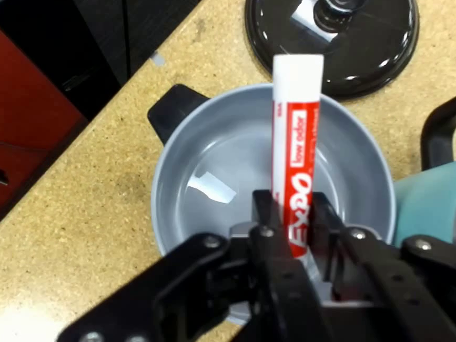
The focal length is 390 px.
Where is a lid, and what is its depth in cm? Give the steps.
Location: (347, 20)
Opposite edges: (249, 39), (416, 39)
Size in pixels = 416 − 249 = 167 px
True size ≈ 11.6 cm
Depth = focal length × true size ÷ size in pixels = 390 × 11.6 ÷ 167 = 27.1 cm
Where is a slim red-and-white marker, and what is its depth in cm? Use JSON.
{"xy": [298, 68], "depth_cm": 15.8}
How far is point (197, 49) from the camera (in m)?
0.273
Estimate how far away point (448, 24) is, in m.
0.281
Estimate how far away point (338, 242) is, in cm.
13.2
